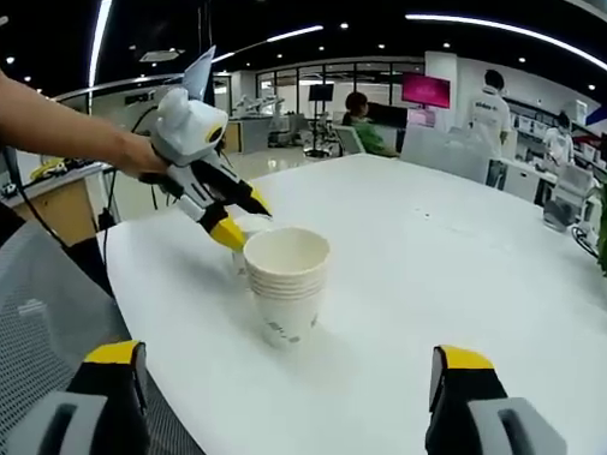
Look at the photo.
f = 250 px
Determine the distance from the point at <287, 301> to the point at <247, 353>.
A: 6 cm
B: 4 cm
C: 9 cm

C

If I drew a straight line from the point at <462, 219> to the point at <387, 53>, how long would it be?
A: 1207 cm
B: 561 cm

B

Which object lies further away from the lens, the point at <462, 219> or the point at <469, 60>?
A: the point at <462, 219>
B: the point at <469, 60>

B

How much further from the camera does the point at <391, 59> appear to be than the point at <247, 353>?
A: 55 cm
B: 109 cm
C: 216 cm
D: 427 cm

D

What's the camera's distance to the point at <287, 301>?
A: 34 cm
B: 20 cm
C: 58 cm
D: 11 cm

B

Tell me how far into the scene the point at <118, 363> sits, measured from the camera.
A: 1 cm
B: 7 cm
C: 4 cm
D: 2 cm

B

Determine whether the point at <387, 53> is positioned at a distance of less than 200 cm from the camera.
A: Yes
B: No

B

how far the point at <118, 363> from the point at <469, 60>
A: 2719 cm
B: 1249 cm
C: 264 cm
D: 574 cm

D

